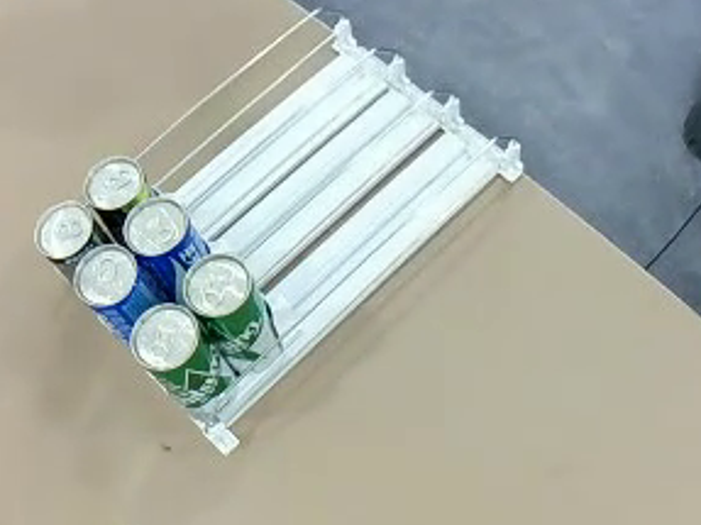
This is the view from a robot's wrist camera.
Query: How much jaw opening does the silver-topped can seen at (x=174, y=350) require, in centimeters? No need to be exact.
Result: Approximately 5 cm.
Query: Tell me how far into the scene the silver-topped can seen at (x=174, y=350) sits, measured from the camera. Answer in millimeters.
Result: The depth is 624 mm.
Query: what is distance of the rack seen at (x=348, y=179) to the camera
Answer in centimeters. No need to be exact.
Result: The depth is 82 cm.
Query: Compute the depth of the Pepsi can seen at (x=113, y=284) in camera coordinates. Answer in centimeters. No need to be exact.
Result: 65 cm.
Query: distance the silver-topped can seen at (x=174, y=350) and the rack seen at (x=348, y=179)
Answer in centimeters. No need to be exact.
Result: ~28 cm
